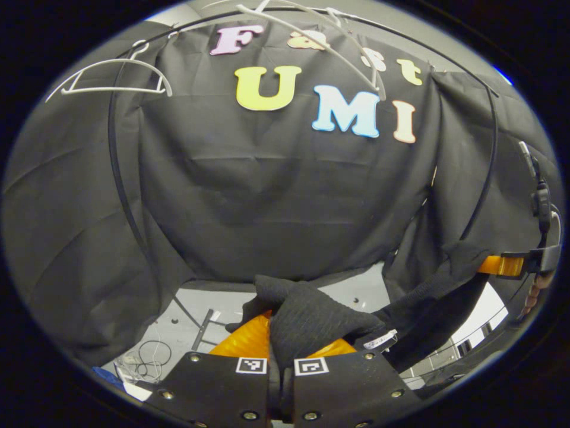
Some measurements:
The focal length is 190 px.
The vector from the surface at (255, 222) to the surface at (268, 194) has a length of 19.3 centimetres.
The distance from the camera to the surface at (307, 249) comes out to 110.5 centimetres.
The distance from the surface at (192, 118) to the surface at (316, 101) is 56.7 centimetres.
From the viewpoint of this photo, the surface at (316, 101) is 70.6 centimetres away.
